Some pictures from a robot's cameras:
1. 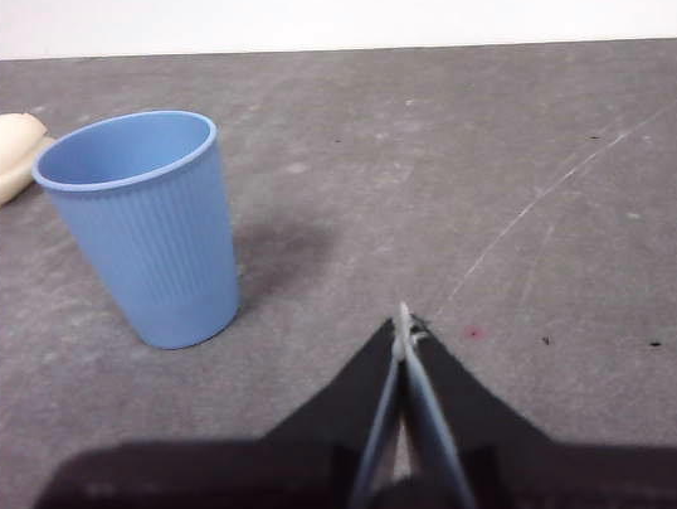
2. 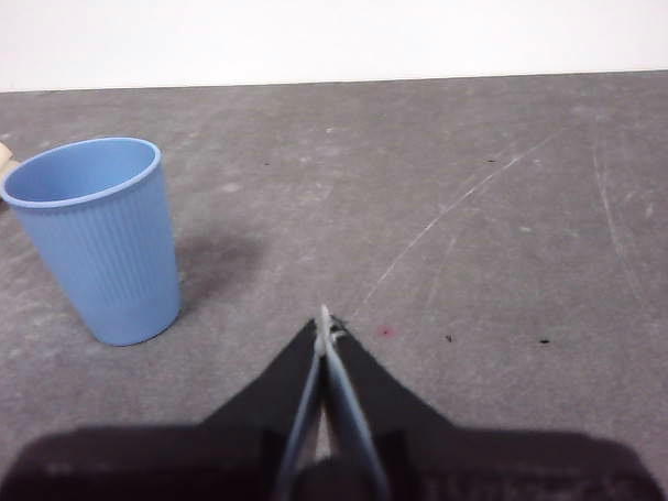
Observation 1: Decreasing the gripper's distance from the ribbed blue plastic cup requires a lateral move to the left.
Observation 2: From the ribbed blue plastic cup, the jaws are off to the right as seen in the photo.
